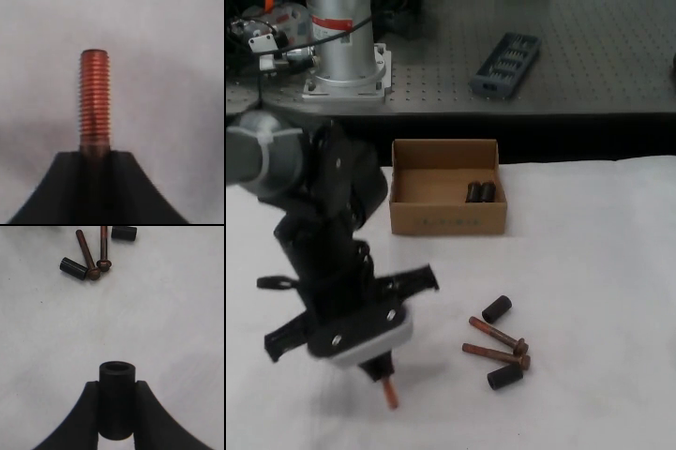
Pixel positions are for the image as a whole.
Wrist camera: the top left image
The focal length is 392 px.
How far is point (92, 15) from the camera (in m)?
0.140
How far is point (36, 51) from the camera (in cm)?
14.5
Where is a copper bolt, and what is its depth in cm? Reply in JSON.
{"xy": [95, 97], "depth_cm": 11.0}
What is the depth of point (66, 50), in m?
0.143
